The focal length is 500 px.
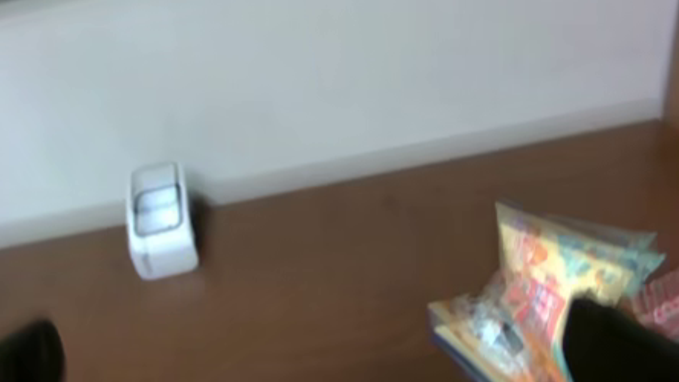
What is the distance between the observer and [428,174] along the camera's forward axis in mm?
775

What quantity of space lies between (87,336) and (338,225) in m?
0.359

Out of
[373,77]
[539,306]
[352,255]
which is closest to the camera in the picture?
[539,306]

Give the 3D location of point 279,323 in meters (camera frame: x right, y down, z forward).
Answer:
(-0.072, 0.154, 0.585)

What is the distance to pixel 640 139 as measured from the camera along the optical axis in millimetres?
768

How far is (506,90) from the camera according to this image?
0.744 metres

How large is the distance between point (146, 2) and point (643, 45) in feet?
2.269

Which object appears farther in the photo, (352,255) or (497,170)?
(497,170)

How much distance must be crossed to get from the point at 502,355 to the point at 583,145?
446 millimetres

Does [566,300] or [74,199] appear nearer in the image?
[566,300]

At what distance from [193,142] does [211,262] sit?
0.186 m

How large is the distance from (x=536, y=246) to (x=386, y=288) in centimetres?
17.3

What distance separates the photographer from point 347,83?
2.336 ft

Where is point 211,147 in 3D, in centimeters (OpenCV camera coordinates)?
(-19.7, -6.7, 74.6)

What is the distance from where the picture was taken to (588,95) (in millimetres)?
763

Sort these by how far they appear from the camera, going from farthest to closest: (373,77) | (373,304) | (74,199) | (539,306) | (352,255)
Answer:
(74,199), (373,77), (352,255), (373,304), (539,306)

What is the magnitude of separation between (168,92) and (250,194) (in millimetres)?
210

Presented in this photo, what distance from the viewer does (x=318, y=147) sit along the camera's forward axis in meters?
0.765

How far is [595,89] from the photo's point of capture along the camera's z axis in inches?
29.83

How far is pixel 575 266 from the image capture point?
53.5 cm

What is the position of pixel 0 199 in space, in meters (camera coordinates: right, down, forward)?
(-0.549, 0.015, 0.758)

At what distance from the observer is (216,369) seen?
0.545 m

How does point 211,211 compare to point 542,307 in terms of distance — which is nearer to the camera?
point 542,307
